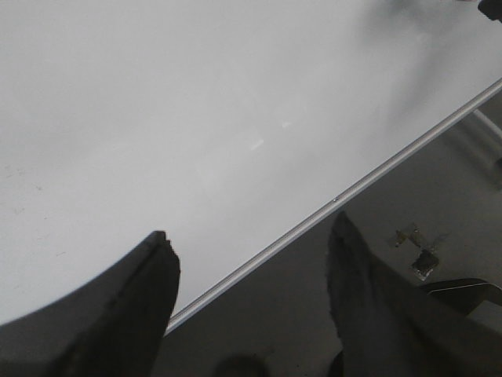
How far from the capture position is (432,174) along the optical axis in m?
1.194

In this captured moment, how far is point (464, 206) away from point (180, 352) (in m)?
0.928

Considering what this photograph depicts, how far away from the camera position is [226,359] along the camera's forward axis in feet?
3.535

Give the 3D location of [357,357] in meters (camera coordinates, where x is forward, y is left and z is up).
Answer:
(0.096, -0.026, -0.046)

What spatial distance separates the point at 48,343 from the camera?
65 mm

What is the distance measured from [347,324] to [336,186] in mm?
378

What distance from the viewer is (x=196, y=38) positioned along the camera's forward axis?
0.315 meters

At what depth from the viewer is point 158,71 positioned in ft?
1.032

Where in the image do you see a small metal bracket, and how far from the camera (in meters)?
(424, 261), 1.106 meters

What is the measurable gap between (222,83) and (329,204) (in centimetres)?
21.9

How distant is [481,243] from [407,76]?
884mm

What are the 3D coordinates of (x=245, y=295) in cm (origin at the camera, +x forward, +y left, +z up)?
(113.5, 1.7, -36.6)

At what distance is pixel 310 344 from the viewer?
41.93 inches

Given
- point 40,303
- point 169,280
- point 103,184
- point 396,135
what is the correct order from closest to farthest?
point 169,280 < point 103,184 < point 40,303 < point 396,135

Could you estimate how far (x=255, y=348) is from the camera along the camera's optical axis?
1079 mm

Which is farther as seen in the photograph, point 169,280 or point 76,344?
point 169,280

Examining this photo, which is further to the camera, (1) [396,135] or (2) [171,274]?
(1) [396,135]

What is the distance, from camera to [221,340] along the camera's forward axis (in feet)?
3.600
